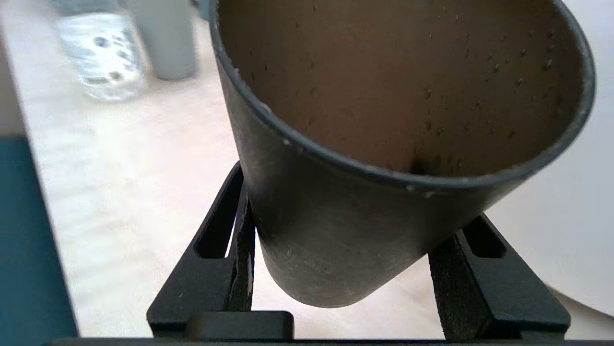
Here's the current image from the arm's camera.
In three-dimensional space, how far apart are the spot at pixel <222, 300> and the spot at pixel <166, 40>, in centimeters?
~39.4 cm
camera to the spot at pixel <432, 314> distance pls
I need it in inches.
~8.3 in
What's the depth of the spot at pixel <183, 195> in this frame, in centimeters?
~27.3 cm
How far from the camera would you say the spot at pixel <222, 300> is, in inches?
~2.9 in
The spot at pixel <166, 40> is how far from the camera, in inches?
~15.0 in
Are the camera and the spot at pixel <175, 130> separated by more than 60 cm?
no
